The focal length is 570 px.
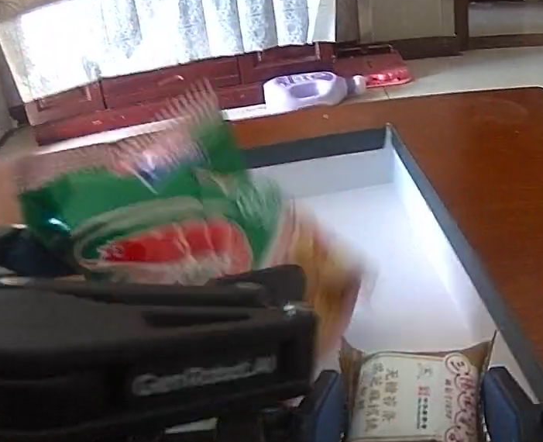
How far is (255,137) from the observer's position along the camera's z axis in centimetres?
50.0

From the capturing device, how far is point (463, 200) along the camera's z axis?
0.349m

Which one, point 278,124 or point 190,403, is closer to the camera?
point 190,403

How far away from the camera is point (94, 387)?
3.99 inches

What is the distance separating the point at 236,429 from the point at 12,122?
2618 mm

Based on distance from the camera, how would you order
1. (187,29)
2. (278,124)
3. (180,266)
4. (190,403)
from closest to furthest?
(190,403)
(180,266)
(278,124)
(187,29)

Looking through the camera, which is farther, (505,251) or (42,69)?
(42,69)

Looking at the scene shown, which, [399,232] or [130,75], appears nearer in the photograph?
[399,232]

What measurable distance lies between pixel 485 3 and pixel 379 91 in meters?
1.735

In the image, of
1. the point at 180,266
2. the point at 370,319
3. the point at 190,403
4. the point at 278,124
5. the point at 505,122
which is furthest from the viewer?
the point at 278,124

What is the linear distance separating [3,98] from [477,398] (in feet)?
8.445

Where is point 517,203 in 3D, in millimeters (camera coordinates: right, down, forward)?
(152, -12, 334)

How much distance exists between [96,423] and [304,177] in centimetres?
29.8

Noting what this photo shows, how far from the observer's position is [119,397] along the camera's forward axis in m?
0.103

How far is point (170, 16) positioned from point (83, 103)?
18.32 inches

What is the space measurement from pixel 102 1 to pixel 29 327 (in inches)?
75.92

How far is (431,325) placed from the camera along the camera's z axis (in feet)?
0.826

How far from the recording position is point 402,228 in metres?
0.326

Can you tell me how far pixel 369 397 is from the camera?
11.8 centimetres

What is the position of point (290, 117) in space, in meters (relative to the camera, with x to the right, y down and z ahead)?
(0.016, -0.095, 0.526)

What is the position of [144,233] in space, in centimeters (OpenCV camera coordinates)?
(-4.3, 0.4, 18.8)

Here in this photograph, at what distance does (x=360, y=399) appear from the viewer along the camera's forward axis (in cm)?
11.8

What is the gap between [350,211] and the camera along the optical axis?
35.5cm
